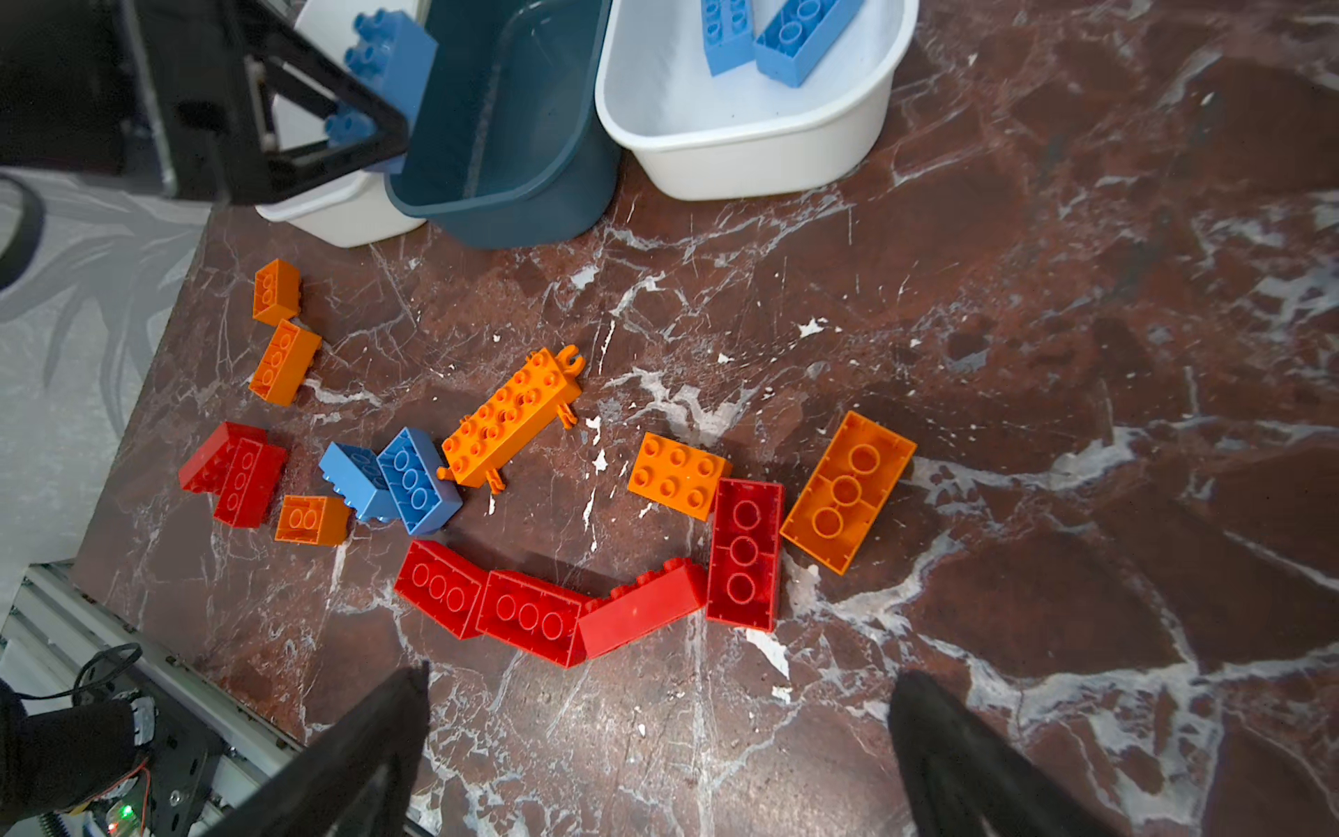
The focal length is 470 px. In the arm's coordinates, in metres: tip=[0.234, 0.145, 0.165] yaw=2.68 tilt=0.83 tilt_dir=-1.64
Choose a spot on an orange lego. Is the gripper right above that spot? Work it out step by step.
Orange lego: pixel (867, 457)
Spot straight below the gripper: (762, 621)
Gap right in the picture ≈ 0.052 m
Gap up in the picture ≈ 0.068 m
Picture right, in the arm's axes = (cos(yaw), sin(yaw)) = (cos(2.68), sin(2.68)) = (-0.895, 0.445)
Picture up, in the arm's axes = (-sin(yaw), cos(yaw)) = (-0.445, -0.895)
Move = gap right × picture right + gap up × picture up = 0.052 × (-0.895, 0.445) + 0.068 × (-0.445, -0.895) = (-0.077, -0.038) m
Target = tip + move = (0.234, 0.145) + (-0.077, -0.038) = (0.157, 0.107) m
Distance to move = √((-0.077)² + (-0.038)²) = 0.086 m
Lined up (within 0.02 m)? 0.086 ≥ 0.02, so no
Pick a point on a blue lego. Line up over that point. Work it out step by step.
Blue lego: pixel (425, 495)
Spot straight below the gripper: (762, 621)
Gap right in the picture ≈ -0.212 m
Gap up in the picture ≈ 0.065 m
Picture right, in the arm's axes = (cos(yaw), sin(yaw)) = (cos(2.68), sin(2.68)) = (-0.895, 0.445)
Picture up, in the arm's axes = (-sin(yaw), cos(yaw)) = (-0.445, -0.895)
Move = gap right × picture right + gap up × picture up = -0.212 × (-0.895, 0.445) + 0.065 × (-0.445, -0.895) = (0.161, -0.153) m
Target = tip + move = (0.234, 0.145) + (0.161, -0.153) = (0.395, -0.008) m
Distance to move = √(0.161² + (-0.153)²) = 0.222 m
Lined up before moving (within 0.02 m)? 0.222 ≥ 0.02, so no
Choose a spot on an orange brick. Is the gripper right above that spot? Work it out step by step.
Orange brick: pixel (290, 353)
Spot straight below the gripper: (762, 621)
Gap right in the picture ≈ -0.382 m
Gap up in the picture ≈ 0.187 m
Picture right, in the arm's axes = (cos(yaw), sin(yaw)) = (cos(2.68), sin(2.68)) = (-0.895, 0.445)
Picture up, in the arm's axes = (-sin(yaw), cos(yaw)) = (-0.445, -0.895)
Move = gap right × picture right + gap up × picture up = -0.382 × (-0.895, 0.445) + 0.187 × (-0.445, -0.895) = (0.259, -0.337) m
Target = tip + move = (0.234, 0.145) + (0.259, -0.337) = (0.493, -0.192) m
Distance to move = √(0.259² + (-0.337)²) = 0.425 m
Lined up (within 0.02 m)? 0.425 ≥ 0.02, so no
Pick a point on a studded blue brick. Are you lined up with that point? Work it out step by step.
Studded blue brick: pixel (351, 469)
Spot straight below the gripper: (762, 621)
Gap right in the picture ≈ -0.273 m
Gap up in the picture ≈ 0.084 m
Picture right, in the arm's axes = (cos(yaw), sin(yaw)) = (cos(2.68), sin(2.68)) = (-0.895, 0.445)
Picture up, in the arm's axes = (-sin(yaw), cos(yaw)) = (-0.445, -0.895)
Move = gap right × picture right + gap up × picture up = -0.273 × (-0.895, 0.445) + 0.084 × (-0.445, -0.895) = (0.207, -0.197) m
Target = tip + move = (0.234, 0.145) + (0.207, -0.197) = (0.441, -0.052) m
Distance to move = √(0.207² + (-0.197)²) = 0.286 m
Lined up (within 0.02 m)? 0.286 ≥ 0.02, so no
